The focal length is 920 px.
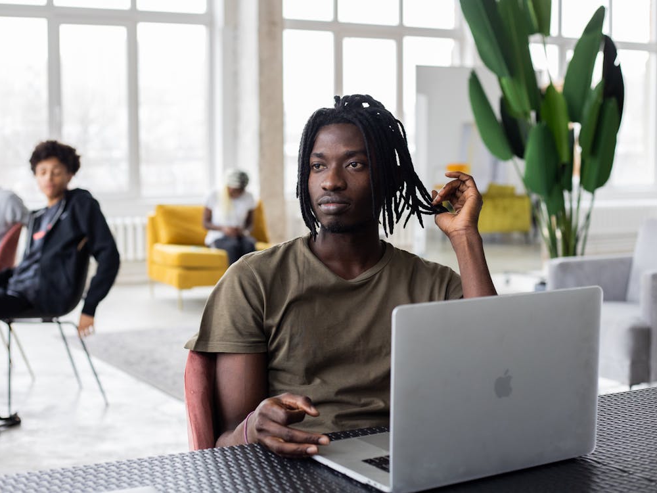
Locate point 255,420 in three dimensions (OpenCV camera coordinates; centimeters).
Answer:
(-10, 25, 132)

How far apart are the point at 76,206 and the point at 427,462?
10.8 feet

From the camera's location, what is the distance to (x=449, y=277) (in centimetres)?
173

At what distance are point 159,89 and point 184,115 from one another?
369 mm

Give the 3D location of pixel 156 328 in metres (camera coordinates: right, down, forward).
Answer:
(-1.20, 0.57, 6.42)

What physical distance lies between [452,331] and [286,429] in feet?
1.04

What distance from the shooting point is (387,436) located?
135 centimetres

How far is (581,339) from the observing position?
1.21 m

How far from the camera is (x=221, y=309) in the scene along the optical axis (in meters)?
1.57

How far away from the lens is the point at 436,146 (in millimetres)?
8477

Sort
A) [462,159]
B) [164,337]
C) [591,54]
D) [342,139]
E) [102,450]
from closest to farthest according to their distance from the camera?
[342,139] < [102,450] < [591,54] < [164,337] < [462,159]

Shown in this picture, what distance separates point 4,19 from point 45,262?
522 cm

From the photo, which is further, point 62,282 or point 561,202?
point 561,202

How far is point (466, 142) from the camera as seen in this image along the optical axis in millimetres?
8607

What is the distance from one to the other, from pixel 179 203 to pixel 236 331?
311 inches

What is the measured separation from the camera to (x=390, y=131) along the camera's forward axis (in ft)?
5.58

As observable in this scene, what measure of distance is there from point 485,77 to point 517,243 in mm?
1642

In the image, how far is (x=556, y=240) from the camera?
17.6 feet

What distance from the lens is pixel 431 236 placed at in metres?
8.48

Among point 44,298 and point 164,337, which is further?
point 164,337

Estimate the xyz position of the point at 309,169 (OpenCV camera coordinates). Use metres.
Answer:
(-0.04, -0.14, 1.69)

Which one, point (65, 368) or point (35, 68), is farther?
point (35, 68)

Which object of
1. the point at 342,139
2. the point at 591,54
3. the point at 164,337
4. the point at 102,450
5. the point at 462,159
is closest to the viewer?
the point at 342,139
